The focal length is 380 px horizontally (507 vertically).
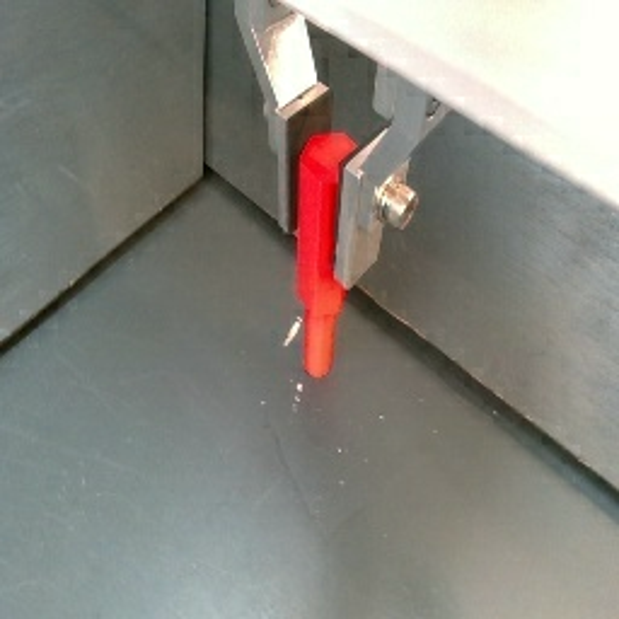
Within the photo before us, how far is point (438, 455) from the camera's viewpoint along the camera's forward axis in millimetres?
182

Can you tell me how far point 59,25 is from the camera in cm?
22.4

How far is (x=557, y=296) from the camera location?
0.175m

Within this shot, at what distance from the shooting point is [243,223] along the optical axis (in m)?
0.261

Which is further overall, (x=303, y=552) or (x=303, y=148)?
(x=303, y=552)

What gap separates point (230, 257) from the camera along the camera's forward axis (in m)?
0.247

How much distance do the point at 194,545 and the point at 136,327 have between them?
10.2 centimetres

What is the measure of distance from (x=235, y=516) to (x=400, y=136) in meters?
0.137

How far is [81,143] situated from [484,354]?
0.818ft

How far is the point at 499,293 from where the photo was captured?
18.6cm

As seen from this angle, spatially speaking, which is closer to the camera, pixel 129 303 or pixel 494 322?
pixel 494 322

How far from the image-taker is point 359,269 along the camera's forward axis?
0.133m

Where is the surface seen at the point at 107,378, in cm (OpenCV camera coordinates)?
(-10.6, 2.7, 20.5)

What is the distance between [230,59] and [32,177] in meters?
0.141

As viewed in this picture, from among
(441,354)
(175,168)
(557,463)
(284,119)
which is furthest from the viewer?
(175,168)

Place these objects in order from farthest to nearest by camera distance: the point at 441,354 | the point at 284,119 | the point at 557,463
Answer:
the point at 441,354, the point at 557,463, the point at 284,119

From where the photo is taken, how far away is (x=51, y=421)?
0.192m

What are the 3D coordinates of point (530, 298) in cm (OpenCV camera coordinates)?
(10.9, -0.5, 18.0)

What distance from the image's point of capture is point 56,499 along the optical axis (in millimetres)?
174

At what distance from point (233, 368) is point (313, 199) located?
3.97 inches

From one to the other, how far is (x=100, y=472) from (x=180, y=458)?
0.124 feet

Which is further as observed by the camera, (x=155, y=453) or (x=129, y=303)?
(x=129, y=303)

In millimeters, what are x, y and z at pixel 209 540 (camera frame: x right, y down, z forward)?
(-41, 75, 165)
